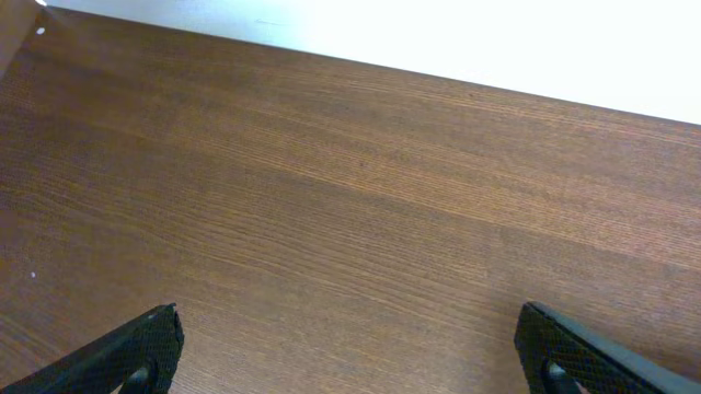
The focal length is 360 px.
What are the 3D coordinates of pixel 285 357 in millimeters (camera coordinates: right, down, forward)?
(-62, 149, 330)

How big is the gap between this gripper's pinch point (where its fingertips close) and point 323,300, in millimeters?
256

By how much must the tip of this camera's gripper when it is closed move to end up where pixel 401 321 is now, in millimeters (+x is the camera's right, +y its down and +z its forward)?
(46, 81, 234)

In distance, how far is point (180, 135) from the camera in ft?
1.34

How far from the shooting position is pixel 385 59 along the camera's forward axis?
0.40m

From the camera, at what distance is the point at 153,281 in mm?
362

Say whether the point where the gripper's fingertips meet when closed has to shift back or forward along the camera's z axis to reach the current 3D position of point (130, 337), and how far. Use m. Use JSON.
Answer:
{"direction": "back", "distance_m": 0.021}

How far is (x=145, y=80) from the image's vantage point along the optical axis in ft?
1.43

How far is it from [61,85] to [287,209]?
347 millimetres

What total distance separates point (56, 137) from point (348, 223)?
1.225ft

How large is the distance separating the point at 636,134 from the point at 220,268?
1.463ft

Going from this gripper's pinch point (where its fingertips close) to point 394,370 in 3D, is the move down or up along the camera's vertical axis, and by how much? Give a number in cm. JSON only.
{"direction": "down", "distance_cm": 12.1}

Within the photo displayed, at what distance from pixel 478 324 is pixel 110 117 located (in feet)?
1.54

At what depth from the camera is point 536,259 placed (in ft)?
1.09

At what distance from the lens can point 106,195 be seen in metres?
0.40

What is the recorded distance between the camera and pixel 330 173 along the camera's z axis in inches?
14.90

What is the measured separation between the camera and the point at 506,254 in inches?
13.30

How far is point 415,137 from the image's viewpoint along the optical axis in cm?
38.1

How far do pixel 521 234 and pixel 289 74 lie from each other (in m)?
0.31

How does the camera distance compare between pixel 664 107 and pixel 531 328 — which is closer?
pixel 531 328

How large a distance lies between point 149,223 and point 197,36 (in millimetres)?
244

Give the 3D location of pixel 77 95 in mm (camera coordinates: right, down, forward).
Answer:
(-344, -128, 440)

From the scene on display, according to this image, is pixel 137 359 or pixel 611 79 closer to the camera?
pixel 137 359

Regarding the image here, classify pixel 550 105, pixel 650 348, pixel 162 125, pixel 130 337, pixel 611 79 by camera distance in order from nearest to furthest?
pixel 130 337 → pixel 650 348 → pixel 611 79 → pixel 550 105 → pixel 162 125

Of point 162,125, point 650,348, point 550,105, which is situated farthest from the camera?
point 162,125

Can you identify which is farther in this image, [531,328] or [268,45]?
[268,45]

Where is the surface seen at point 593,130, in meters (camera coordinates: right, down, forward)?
(0.249, -0.070, 0.365)
